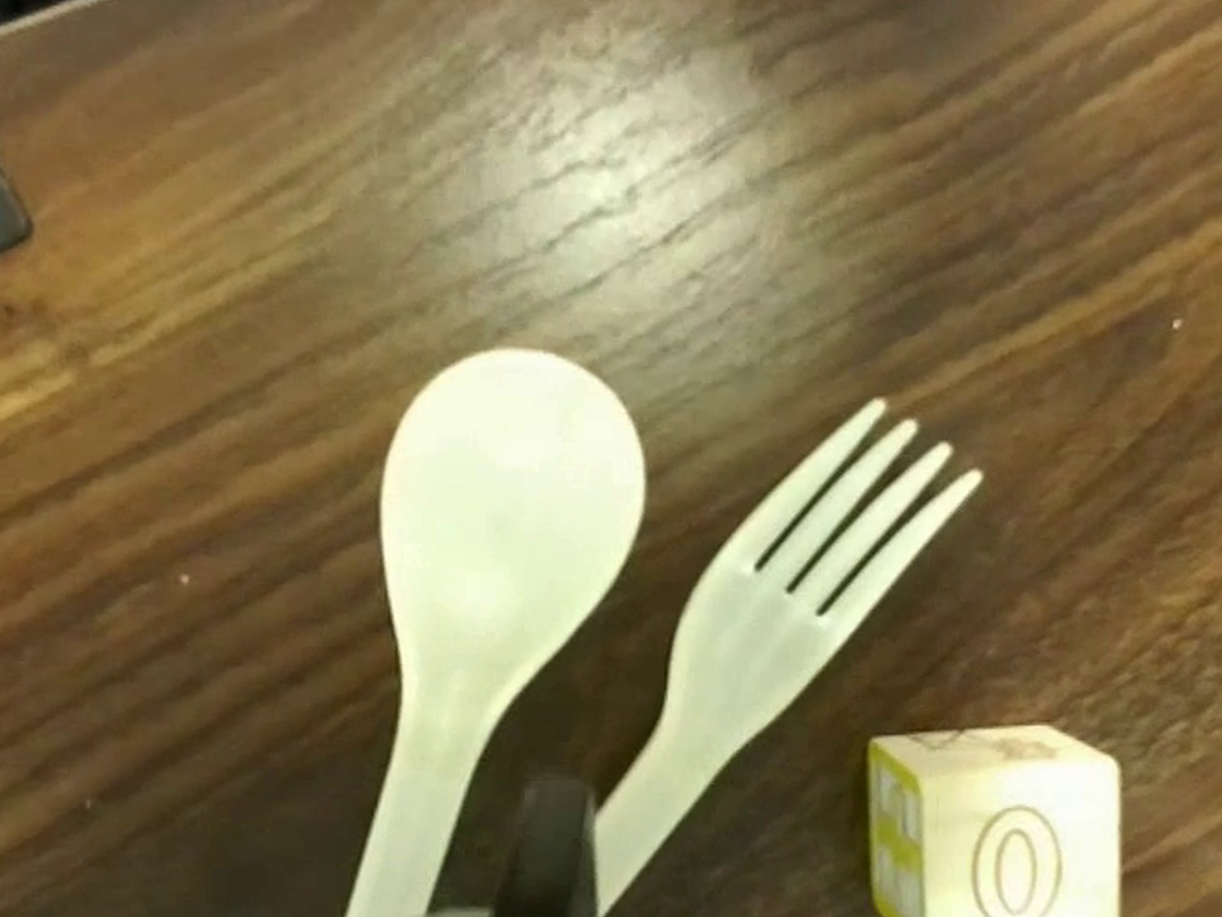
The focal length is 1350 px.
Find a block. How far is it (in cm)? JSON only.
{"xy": [996, 846], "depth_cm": 20.1}
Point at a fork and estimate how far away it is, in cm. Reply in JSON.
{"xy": [749, 649], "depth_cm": 21.2}
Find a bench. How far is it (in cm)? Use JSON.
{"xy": [76, 719], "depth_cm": 20.3}
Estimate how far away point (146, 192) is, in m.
0.190
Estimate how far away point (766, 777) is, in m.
0.222
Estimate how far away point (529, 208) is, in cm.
19.8
